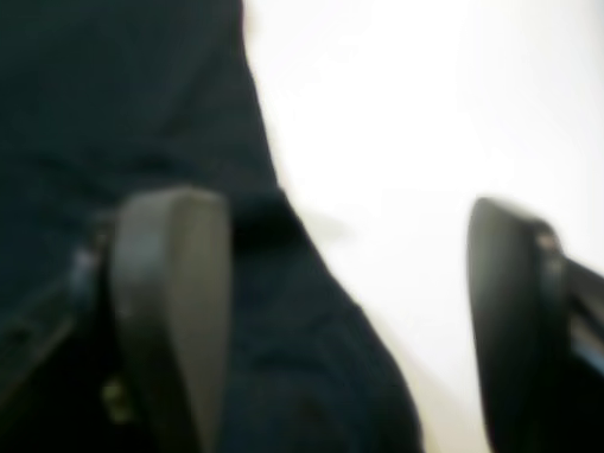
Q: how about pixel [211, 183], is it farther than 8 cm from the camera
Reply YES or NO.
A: YES
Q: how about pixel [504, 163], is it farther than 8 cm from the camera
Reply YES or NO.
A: YES
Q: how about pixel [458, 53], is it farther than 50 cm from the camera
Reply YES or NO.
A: NO
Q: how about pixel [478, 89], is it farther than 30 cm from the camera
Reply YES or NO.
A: NO
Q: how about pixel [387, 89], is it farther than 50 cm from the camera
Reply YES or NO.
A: NO
